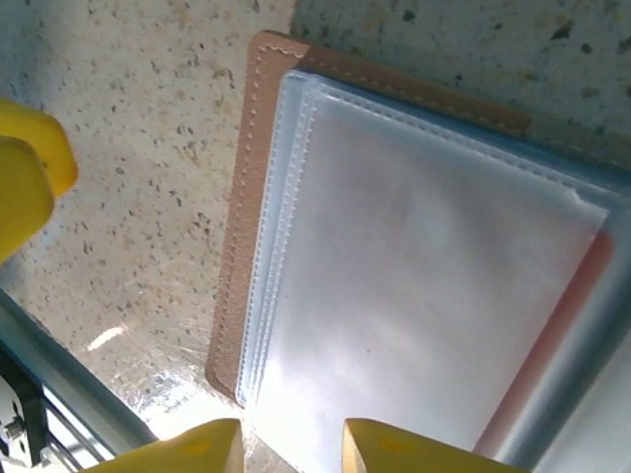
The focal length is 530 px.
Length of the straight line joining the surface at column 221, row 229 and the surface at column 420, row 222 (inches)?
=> Roughly 2.8 in in a straight line.
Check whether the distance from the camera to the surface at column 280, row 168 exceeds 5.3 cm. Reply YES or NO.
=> YES
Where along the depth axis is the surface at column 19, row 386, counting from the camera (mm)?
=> Estimated at 285 mm.
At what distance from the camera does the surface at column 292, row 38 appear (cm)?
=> 11.2 cm or so.
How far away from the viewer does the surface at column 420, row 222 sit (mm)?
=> 90 mm.
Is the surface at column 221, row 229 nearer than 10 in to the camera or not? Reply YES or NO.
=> YES
